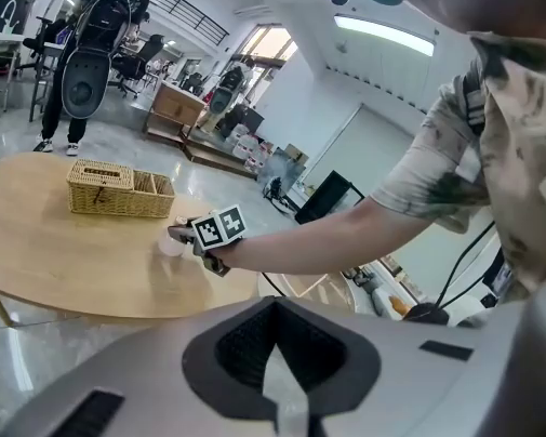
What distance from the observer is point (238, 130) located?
3.116m

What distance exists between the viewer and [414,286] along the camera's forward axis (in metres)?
2.381

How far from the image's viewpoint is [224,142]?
3.181m

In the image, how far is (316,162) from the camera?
10.883 ft

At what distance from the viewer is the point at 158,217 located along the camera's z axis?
1.601 feet

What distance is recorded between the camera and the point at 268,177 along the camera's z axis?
10.420 feet

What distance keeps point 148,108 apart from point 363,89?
396.9 centimetres

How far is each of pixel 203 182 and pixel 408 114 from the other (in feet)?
12.031

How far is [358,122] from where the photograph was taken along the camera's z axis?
9.301ft

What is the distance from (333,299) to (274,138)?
3.720 meters

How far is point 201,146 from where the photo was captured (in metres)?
2.381

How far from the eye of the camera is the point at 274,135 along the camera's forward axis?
373.4 cm

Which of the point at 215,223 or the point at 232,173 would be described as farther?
the point at 232,173

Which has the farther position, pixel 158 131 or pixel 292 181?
pixel 292 181

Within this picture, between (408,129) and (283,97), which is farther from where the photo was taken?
(283,97)

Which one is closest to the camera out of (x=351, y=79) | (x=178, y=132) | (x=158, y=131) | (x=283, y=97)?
(x=158, y=131)

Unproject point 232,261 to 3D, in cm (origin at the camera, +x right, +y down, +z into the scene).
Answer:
(-8.6, 9.2, 34.1)

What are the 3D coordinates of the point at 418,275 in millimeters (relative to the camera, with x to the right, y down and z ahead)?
(2738, 1094, 2382)

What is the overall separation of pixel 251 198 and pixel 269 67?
5037 mm

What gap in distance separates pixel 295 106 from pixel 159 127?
2.994 meters

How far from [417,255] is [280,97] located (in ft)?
15.467

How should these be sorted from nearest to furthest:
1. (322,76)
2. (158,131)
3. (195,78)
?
(158,131)
(322,76)
(195,78)

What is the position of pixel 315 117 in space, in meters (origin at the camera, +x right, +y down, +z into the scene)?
(0.938, -2.249, 3.204)
